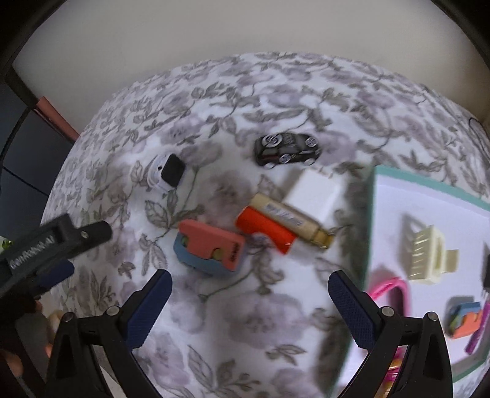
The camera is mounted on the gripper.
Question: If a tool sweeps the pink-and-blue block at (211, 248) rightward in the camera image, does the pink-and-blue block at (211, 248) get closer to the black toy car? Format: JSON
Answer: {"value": "yes"}

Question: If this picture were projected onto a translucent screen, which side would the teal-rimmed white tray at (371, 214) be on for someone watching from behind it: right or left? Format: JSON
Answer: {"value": "left"}

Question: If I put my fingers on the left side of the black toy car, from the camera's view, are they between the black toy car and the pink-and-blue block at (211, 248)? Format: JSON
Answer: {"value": "yes"}

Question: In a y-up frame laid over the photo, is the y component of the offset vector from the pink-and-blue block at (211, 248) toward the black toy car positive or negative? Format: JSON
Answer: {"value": "positive"}

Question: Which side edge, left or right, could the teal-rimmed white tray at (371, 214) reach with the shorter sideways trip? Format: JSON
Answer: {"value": "right"}

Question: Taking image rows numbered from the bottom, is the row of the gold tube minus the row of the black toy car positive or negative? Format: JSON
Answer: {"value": "negative"}

